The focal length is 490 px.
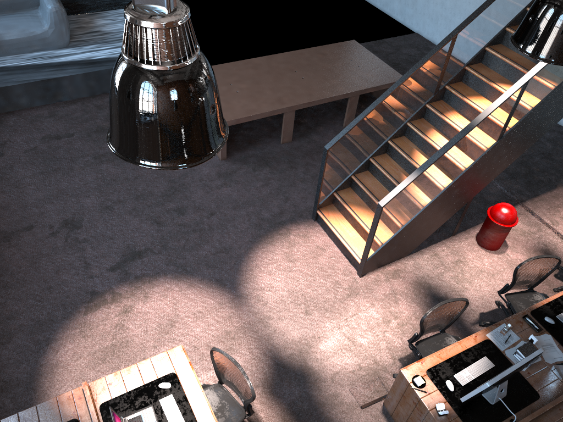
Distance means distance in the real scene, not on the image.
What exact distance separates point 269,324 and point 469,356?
219 centimetres

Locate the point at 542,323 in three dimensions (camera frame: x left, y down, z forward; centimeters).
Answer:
(-275, 119, 513)

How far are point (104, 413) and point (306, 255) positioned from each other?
10.6 feet

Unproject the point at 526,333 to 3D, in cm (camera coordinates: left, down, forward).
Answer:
(-254, 127, 504)

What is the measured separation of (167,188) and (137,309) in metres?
2.15

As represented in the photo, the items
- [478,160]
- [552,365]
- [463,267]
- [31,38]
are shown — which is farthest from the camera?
[31,38]

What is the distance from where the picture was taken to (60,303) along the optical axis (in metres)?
5.70

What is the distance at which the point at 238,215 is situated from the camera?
6.96 metres

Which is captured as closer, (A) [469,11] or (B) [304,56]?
(B) [304,56]

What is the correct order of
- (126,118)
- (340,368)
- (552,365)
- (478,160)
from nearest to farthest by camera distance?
1. (126,118)
2. (552,365)
3. (340,368)
4. (478,160)

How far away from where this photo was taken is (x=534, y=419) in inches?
172

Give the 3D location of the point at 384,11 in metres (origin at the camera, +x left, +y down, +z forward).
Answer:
(-2.69, -5.23, 12.81)

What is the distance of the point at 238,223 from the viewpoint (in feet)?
22.5

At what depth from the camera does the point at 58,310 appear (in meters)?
5.63

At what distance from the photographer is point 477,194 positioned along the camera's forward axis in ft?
25.4

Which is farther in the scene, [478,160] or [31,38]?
[31,38]

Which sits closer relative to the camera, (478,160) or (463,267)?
(478,160)

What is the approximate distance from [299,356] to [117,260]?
8.57 ft

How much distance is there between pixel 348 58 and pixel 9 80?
5939mm

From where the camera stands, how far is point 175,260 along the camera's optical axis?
629cm

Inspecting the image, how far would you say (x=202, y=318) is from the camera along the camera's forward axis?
5.70 m

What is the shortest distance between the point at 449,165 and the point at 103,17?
802cm

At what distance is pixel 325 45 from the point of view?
31.0ft
